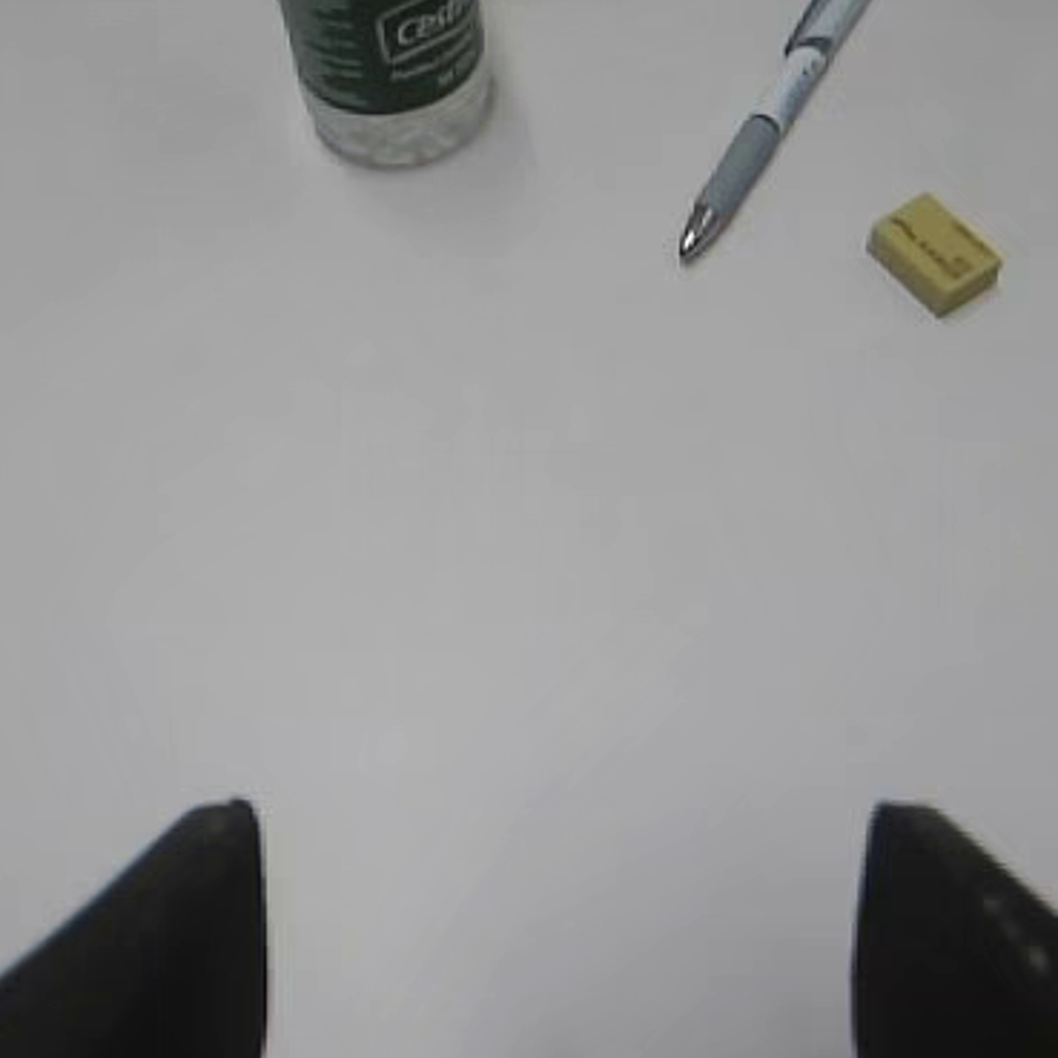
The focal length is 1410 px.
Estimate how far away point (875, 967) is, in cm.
11.3
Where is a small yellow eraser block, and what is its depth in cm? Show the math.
Position in the image: (936, 253)
Edges: (893, 212), (976, 295)
Span in pixels = √((976 - 893)² + (295 - 212)²) = 117 px
Real span ≈ 3.5 cm
Distance from the camera = focal length × real span / span in pixels = 1410 × 3.5 / 117 = 42.2 cm
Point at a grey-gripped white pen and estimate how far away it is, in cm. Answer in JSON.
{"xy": [784, 101], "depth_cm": 43.2}
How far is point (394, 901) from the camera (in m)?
0.330
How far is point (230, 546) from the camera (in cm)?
37.7
